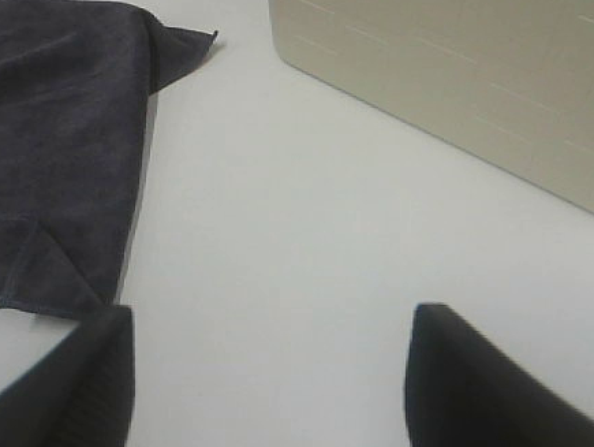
**Question:** Can you tell if the spot at pixel <458, 324> is more than 16 cm away from the camera?
**Answer:** no

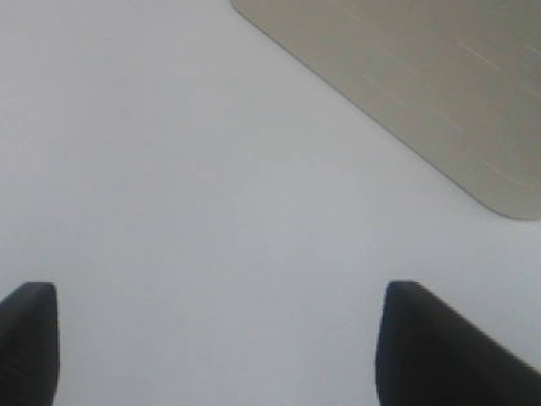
**Question:** Can you tell if the spot at pixel <435, 127> is more than 100 cm away from the camera?
**Answer:** no

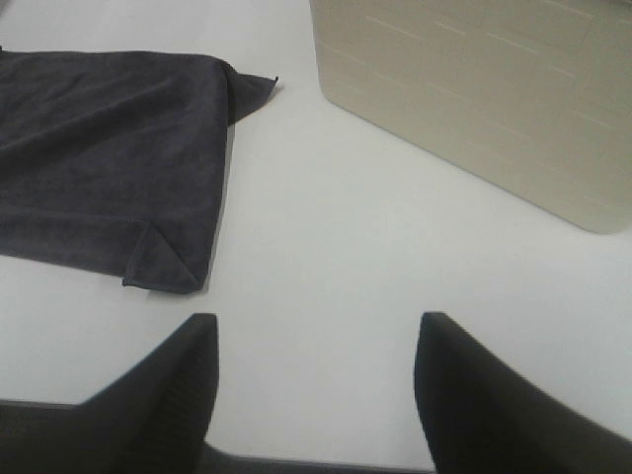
**Question:** Can you tell if the spot at pixel <474, 398> is more than 10 cm away from the camera?
**Answer:** no

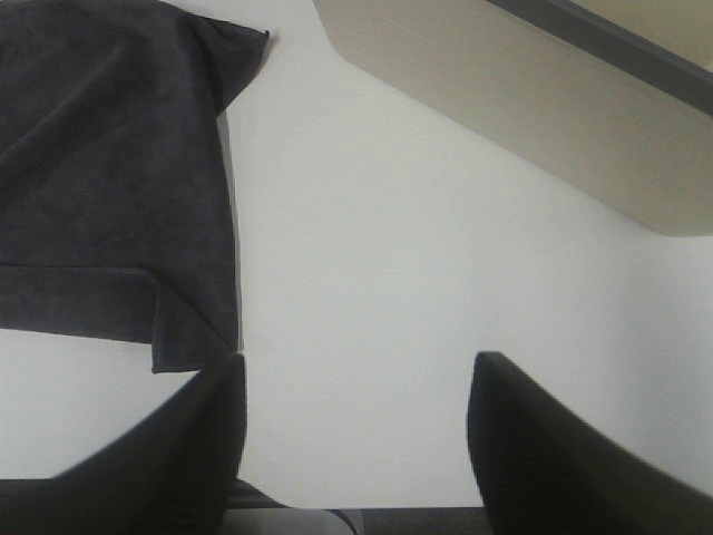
**Question:** Can you tell if the spot at pixel <27, 221> is more than 20 cm away from the camera?
**Answer:** yes

